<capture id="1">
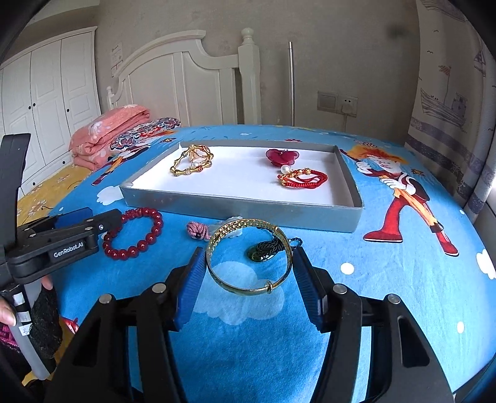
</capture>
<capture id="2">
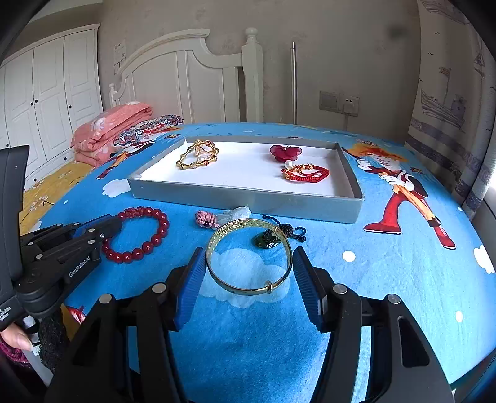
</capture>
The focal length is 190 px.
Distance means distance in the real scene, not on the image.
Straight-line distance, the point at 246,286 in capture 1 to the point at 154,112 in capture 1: 1327 mm.
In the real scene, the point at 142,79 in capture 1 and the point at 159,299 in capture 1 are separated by 1444 mm, point to point.
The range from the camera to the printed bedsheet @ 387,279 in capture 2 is 122 mm.
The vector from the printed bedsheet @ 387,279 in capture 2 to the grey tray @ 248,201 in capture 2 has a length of 153 mm.
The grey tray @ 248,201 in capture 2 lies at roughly 193 mm from the camera.
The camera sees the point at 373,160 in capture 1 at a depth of 308 mm.
